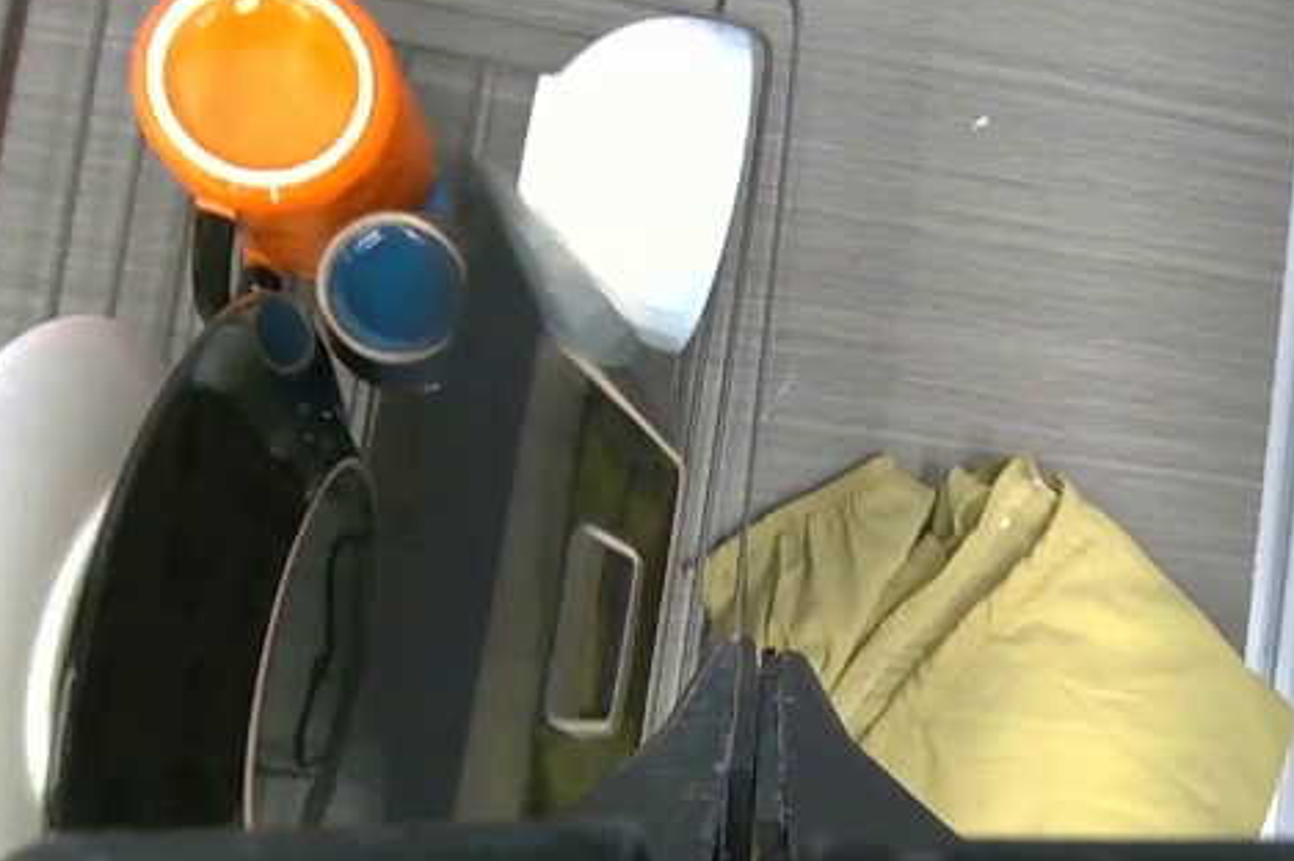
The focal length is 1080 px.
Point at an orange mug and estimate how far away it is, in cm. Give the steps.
Pixel: (271, 92)
Endpoints: (161, 157), (404, 76)
Apparent span = √((404 - 161)² + (157 - 76)²) = 256 px
Physical span ≈ 8.1 cm
Distance = focal length × physical span / apparent span = 1080 × 8.1 / 256 = 34.2 cm
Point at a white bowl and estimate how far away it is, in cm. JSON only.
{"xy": [9, 478], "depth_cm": 27.0}
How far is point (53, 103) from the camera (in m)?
0.441
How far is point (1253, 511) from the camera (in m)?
0.509
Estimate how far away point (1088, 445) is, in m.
0.498
